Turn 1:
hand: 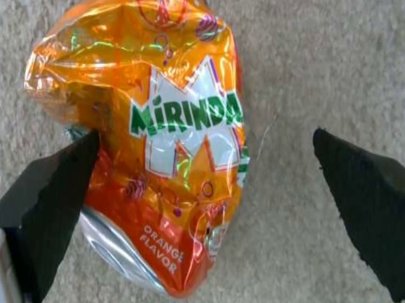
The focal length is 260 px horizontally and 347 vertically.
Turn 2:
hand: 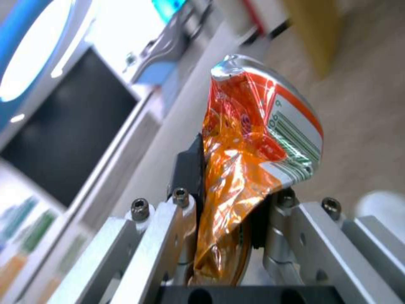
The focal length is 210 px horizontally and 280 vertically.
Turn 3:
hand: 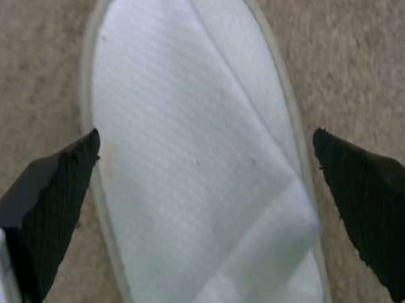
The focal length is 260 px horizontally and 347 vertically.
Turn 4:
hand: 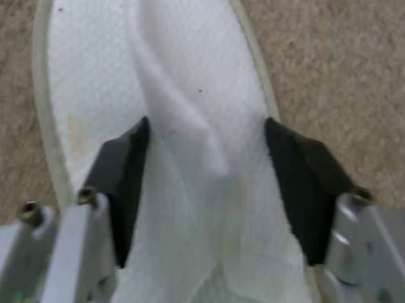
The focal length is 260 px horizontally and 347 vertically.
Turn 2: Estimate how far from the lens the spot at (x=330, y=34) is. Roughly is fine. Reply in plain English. From where the picture was taken, the spot at (x=330, y=34) is about 88 cm away.
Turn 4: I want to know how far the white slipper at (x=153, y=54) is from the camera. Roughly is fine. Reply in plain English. Along the camera's viewing axis, the white slipper at (x=153, y=54) is 14 cm out.
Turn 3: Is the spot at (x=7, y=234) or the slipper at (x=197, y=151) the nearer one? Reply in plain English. Comparing the spot at (x=7, y=234) and the slipper at (x=197, y=151), the smaller distance from the camera belongs to the spot at (x=7, y=234).
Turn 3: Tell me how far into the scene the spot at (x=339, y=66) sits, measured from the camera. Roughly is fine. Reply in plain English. The range from the camera to the spot at (x=339, y=66) is 16 cm.
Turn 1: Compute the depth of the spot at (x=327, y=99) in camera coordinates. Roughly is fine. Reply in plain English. From the lens, the spot at (x=327, y=99) is about 13 cm away.
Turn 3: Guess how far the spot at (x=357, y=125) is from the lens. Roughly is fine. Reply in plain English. From where the picture was taken, the spot at (x=357, y=125) is about 15 cm away.
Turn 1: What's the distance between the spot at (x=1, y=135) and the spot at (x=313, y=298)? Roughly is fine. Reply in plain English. The real-world distance between the spot at (x=1, y=135) and the spot at (x=313, y=298) is approximately 19 cm.
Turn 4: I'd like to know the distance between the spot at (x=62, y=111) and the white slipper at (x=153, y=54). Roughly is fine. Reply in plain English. The spot at (x=62, y=111) and the white slipper at (x=153, y=54) are 5 cm apart.
